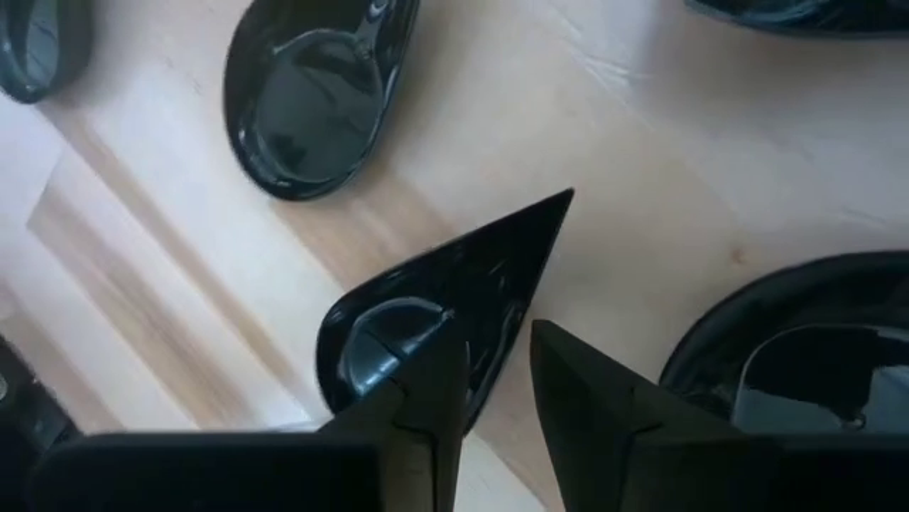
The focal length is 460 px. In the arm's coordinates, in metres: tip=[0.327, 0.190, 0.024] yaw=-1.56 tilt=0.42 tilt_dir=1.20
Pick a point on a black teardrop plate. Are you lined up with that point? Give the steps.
Black teardrop plate: at (462, 289)
Spot straight below the gripper: (505, 330)
Offset right in the image ≈ -0.012 m
Offset up in the image ≈ 0.009 m
Image right, in the arm's axes = (cos(yaw), sin(yaw)) = (cos(-1.56), sin(-1.56)) = (0.011, -1.000)
Image up, in the arm's axes = (-sin(yaw), cos(yaw)) = (1.000, 0.011)
Move = offset right * image right + offset up * image up = -0.012 * (0.011, -1.000) + 0.009 * (1.000, 0.011) = (0.009, 0.012) m
Goal = tip + move = (0.327, 0.190) + (0.009, 0.012) = (0.336, 0.202) m
Distance to move = sqrt(0.009^2 + 0.012^2) = 0.015 m
Lined up (within 0.02 m)? 0.015 < 0.02, so yes
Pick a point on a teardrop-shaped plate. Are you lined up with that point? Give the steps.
Teardrop-shaped plate: at (46, 26)
Spot straight below the gripper: (505, 330)
Offset right in the image ≈ -0.148 m
Offset up in the image ≈ 0.083 m
Image right, in the arm's axes = (cos(yaw), sin(yaw)) = (cos(-1.56), sin(-1.56)) = (0.011, -1.000)
Image up, in the arm's axes = (-sin(yaw), cos(yaw)) = (1.000, 0.011)
Move = offset right * image right + offset up * image up = -0.148 * (0.011, -1.000) + 0.083 * (1.000, 0.011) = (0.081, 0.149) m
Goal = tip + move = (0.327, 0.190) + (0.081, 0.149) = (0.408, 0.339) m
Distance to move = sqrt(0.081^2 + 0.149^2) = 0.170 m
Lined up (within 0.02 m)? 0.170 >= 0.02, so no
